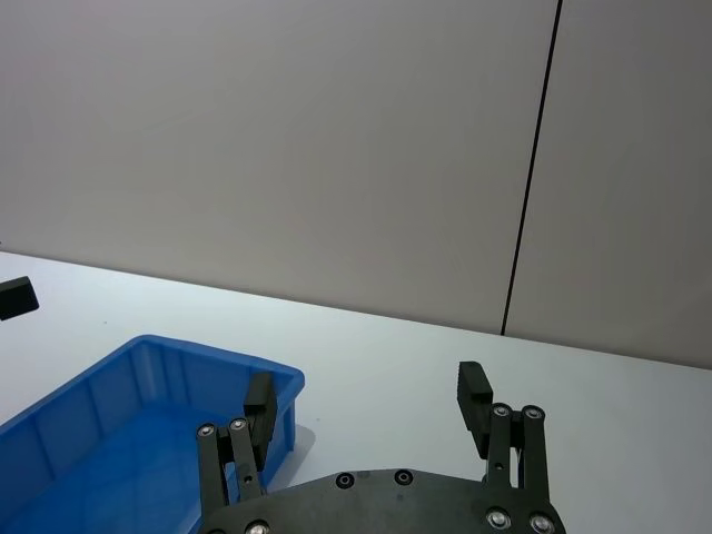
**I'm trying to figure out if the spot at column 68, row 434 or the spot at column 659, row 146 is closer to the camera. Which?**
The spot at column 68, row 434

**Report the depth value at the spot at column 59, row 426.**
About 34.1 centimeters

**What is the distance between the spot at column 659, row 146 and the spot at column 59, row 426, measured point to point?**
About 60.2 centimeters

**What's the depth to the spot at column 508, row 85?**
About 46.5 centimeters

**depth of the spot at column 634, row 165**
About 45.2 centimeters

**Depth estimate for the spot at column 678, row 356, please.**
About 50.9 centimeters

**What's the range from the camera to the spot at column 709, row 259?**
About 46.0 centimeters

